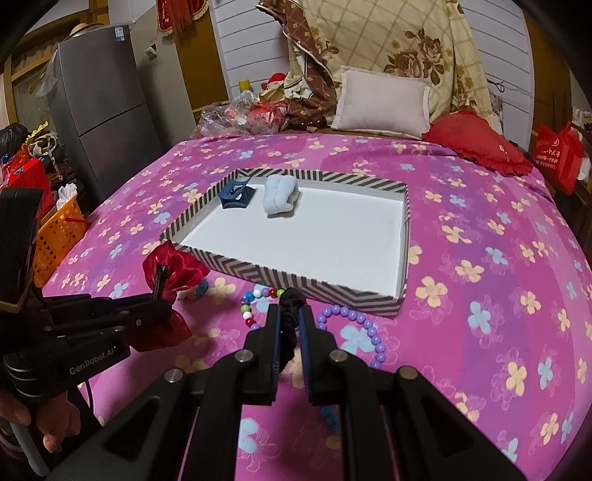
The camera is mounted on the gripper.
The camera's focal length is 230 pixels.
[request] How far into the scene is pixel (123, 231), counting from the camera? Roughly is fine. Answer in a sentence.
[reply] From the lens, pixel (123, 231) is about 17 inches away.
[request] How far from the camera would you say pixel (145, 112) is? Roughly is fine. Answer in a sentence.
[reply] From where the picture was taken, pixel (145, 112) is about 43 inches away.
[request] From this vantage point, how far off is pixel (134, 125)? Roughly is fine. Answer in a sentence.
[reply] The distance between the lens and pixel (134, 125) is 41 inches.
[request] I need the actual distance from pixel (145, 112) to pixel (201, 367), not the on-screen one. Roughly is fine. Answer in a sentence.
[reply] Pixel (201, 367) lies at a distance from pixel (145, 112) of about 64 inches.
